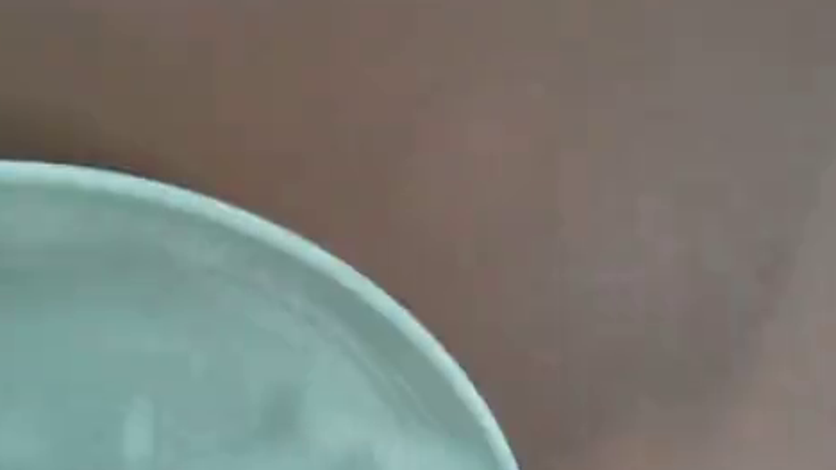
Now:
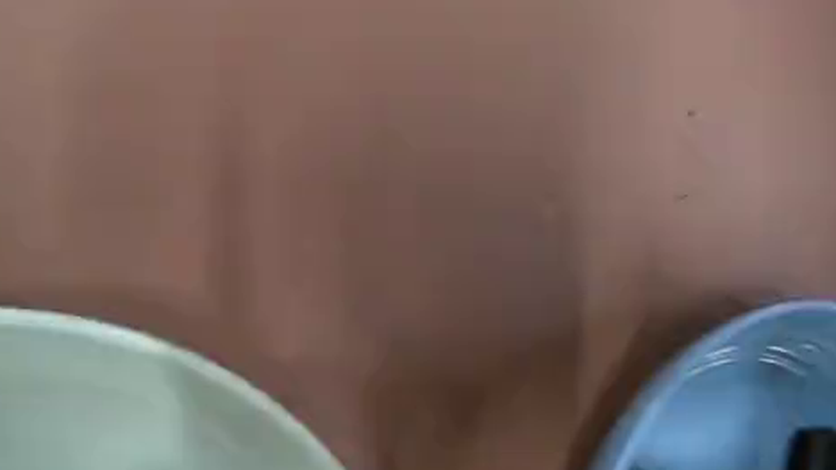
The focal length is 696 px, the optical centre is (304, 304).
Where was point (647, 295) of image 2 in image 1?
out of view
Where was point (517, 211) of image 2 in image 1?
out of view
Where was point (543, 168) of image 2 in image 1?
out of view
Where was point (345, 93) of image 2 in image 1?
out of view
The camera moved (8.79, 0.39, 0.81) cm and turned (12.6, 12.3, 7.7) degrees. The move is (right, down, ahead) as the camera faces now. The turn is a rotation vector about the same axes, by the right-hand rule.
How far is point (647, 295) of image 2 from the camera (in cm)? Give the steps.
Match in image 1: out of view, so can't triangulate
Depth by eye: about 22.1 cm
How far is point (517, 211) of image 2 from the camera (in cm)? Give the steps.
Match in image 1: out of view, so can't triangulate
Depth by eye: about 19.9 cm
